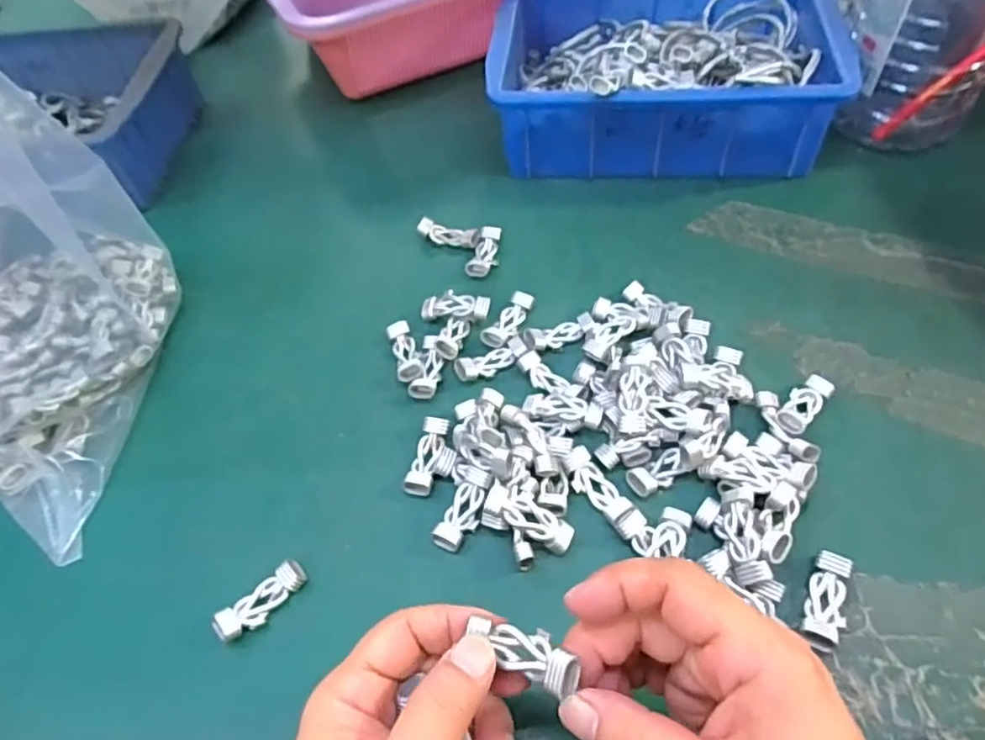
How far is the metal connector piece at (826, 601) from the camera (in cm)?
28.7
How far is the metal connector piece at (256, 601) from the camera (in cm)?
30.8
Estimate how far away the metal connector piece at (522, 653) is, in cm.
22.7
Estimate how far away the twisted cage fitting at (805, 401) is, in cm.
34.2
